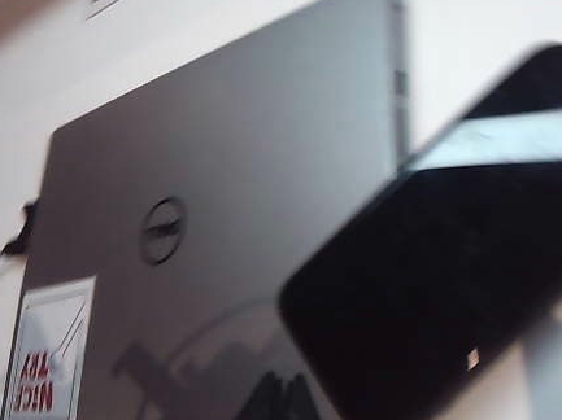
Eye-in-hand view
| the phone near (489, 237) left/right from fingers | 62 millimeters right |
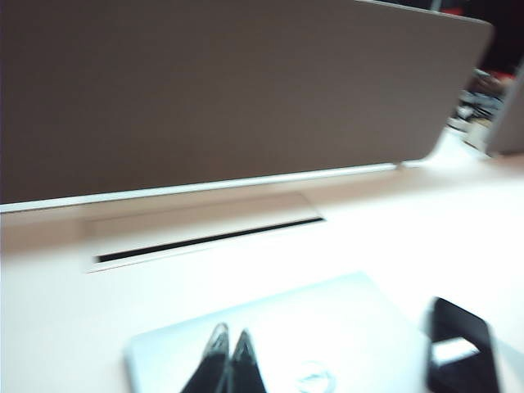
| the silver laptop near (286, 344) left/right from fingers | 26 millimeters right |
